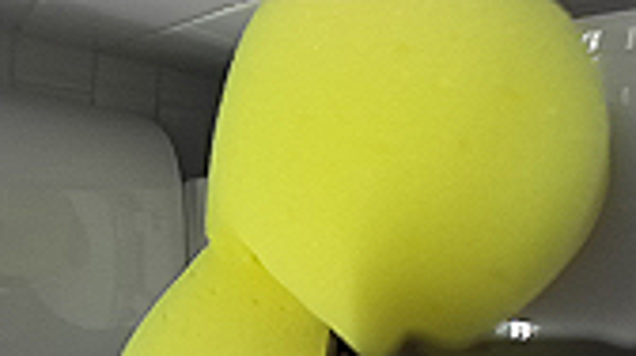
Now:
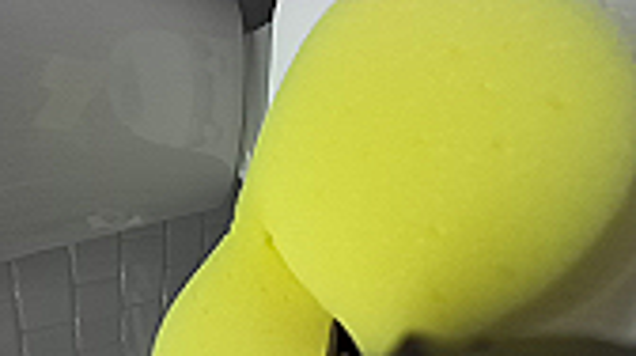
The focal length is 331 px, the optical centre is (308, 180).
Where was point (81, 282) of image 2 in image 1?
out of view
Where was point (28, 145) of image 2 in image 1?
out of view
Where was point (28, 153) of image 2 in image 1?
out of view
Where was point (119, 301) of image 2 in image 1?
out of view
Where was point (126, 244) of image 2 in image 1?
out of view
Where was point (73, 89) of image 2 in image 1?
out of view
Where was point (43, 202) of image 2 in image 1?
out of view
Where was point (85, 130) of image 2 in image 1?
out of view
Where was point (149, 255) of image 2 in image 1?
out of view
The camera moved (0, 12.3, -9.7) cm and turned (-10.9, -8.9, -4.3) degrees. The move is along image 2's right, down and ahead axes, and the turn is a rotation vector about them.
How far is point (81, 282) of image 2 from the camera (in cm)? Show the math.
Match in image 1: out of view, so can't triangulate
Depth by eye ≈ 60.2 cm
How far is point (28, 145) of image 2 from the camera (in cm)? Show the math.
Match in image 1: out of view, so can't triangulate
Depth by eye ≈ 34.4 cm
